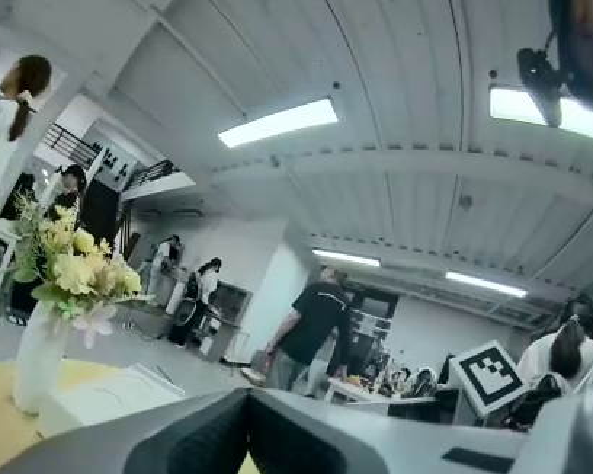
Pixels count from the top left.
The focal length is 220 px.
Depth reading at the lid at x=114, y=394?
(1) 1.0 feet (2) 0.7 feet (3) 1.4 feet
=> (2)
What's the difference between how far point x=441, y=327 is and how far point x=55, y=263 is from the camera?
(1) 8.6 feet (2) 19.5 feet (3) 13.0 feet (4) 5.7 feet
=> (3)
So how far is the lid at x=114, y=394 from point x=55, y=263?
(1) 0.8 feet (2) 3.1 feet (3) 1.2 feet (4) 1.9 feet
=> (1)
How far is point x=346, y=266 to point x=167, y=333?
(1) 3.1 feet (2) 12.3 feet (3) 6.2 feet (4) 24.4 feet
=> (2)
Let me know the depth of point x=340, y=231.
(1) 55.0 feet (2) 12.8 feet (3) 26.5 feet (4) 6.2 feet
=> (2)
